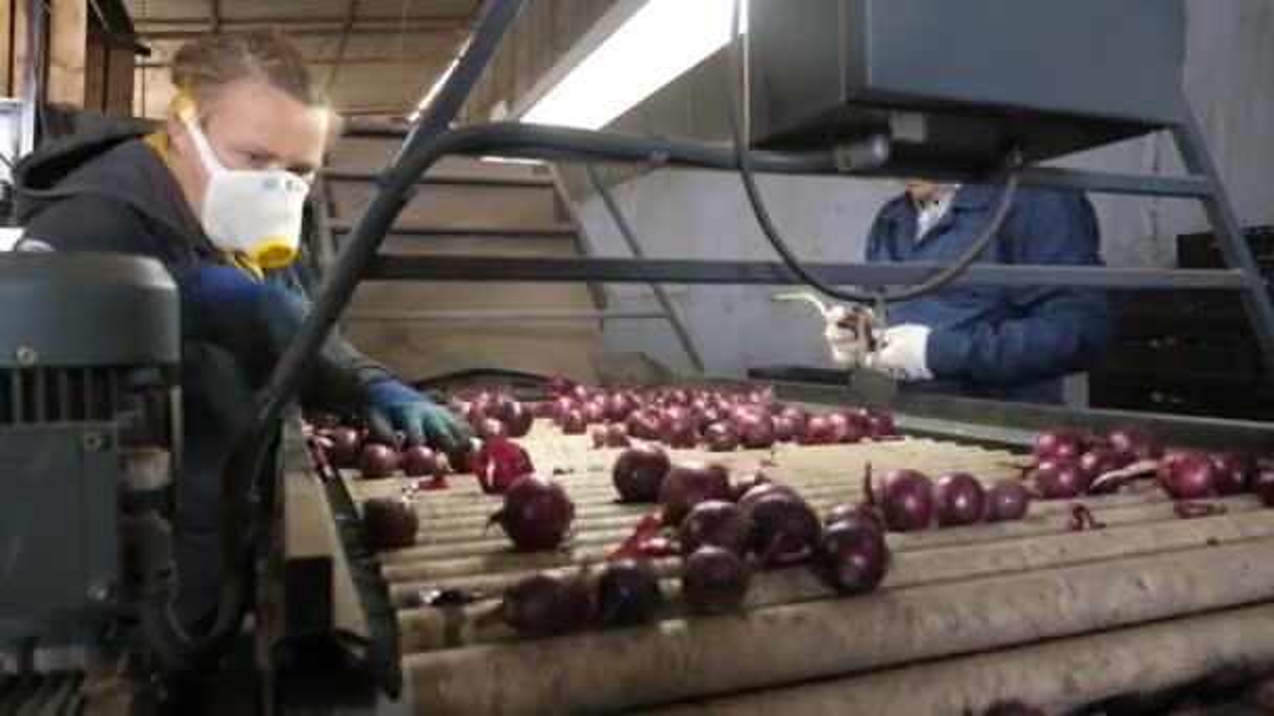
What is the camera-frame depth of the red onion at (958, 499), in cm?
144.5
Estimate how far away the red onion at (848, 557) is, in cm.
113.2
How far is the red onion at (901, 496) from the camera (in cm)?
143.9
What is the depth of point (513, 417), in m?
2.658
